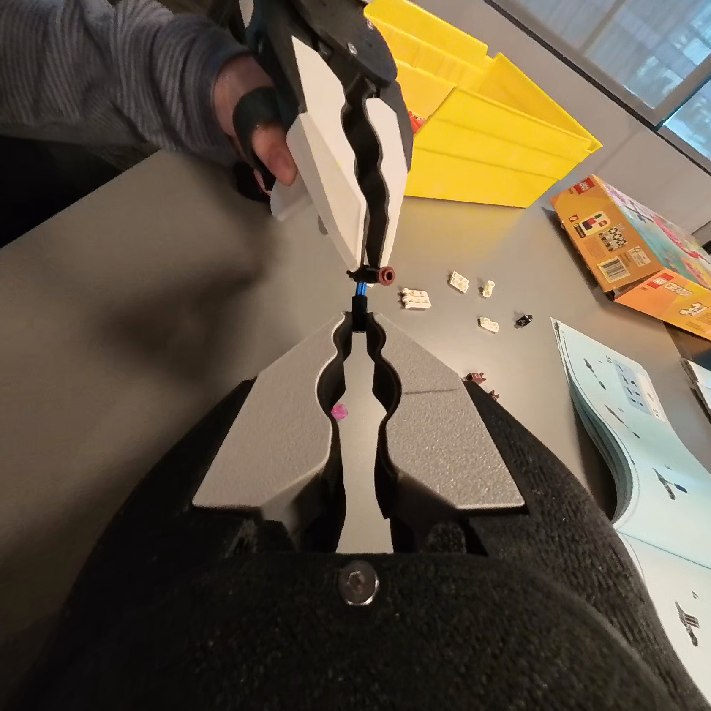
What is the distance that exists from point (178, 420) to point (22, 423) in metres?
0.049

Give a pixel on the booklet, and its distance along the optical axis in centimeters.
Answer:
(657, 467), 23.3 centimeters

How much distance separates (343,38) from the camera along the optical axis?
15.9 cm

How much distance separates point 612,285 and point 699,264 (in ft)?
0.583

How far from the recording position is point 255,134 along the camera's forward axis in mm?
158

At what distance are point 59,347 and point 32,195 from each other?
0.153 metres

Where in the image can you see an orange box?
(640, 257)

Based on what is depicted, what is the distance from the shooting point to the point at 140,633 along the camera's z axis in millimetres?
47

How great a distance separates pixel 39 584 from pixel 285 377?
0.322ft

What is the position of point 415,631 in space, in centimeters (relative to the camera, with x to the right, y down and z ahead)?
(0.8, 3.6, 4.6)

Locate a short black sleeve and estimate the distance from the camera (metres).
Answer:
(358, 311), 0.142 metres

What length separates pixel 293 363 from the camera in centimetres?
10.3

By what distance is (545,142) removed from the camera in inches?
13.60

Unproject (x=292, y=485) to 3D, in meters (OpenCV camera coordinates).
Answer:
(-0.013, 0.026, 0.069)

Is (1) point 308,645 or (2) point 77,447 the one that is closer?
(1) point 308,645

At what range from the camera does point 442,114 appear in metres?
0.259

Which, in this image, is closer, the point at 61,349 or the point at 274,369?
the point at 274,369

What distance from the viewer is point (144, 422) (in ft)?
0.461

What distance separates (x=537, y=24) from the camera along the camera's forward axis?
209.3cm
